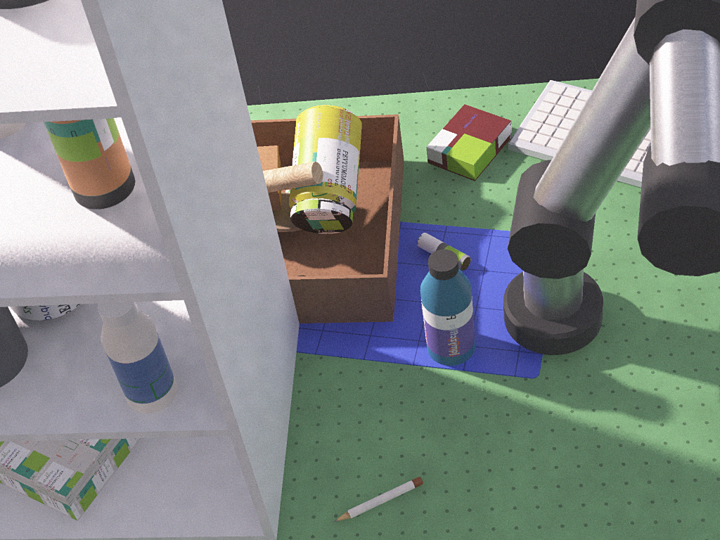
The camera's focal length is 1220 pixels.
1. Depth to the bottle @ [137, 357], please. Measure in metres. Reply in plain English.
I'd estimate 1.01 meters.
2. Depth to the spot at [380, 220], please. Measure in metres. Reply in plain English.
I'd estimate 1.46 meters.
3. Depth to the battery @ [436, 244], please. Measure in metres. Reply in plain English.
I'd estimate 1.40 meters.
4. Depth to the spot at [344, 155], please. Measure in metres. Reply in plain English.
I'd estimate 1.38 meters.
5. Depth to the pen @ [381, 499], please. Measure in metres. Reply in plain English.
I'd estimate 1.20 meters.
